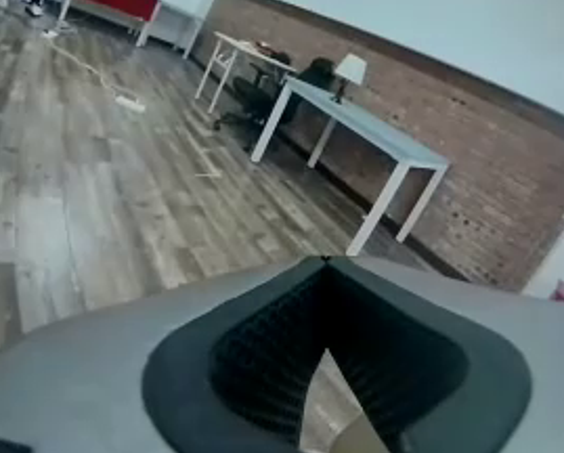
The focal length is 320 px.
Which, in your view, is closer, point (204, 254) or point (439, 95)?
point (204, 254)

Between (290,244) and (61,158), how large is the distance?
1259 mm

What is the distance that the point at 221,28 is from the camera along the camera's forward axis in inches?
159.07

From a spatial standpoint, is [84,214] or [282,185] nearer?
[84,214]

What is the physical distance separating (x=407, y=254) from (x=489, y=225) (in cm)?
62.5

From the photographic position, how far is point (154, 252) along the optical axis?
1318mm

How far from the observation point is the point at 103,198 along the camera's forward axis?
4.574ft

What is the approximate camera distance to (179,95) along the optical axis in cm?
293.9

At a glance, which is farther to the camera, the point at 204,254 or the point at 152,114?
the point at 152,114

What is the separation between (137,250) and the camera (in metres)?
1.281

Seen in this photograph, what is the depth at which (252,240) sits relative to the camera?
1719mm

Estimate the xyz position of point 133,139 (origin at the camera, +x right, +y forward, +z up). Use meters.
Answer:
(-0.953, 1.901, 0.495)

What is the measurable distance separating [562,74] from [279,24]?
119.26 inches

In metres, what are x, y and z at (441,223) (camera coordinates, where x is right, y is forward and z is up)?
(1.174, 2.263, -0.031)

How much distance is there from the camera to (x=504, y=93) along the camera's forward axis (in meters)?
1.788

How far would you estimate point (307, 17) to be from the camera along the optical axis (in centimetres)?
293.1

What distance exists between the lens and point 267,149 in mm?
2888

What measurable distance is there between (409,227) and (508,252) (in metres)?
0.745

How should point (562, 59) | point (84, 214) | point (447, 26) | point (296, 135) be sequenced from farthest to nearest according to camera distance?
point (296, 135)
point (447, 26)
point (562, 59)
point (84, 214)

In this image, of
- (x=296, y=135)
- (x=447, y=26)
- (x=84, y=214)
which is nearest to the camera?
(x=84, y=214)

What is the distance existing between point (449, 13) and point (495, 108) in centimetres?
84.8

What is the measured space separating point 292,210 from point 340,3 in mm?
2120

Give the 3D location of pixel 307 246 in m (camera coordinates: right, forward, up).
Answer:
(0.143, 1.894, -0.117)
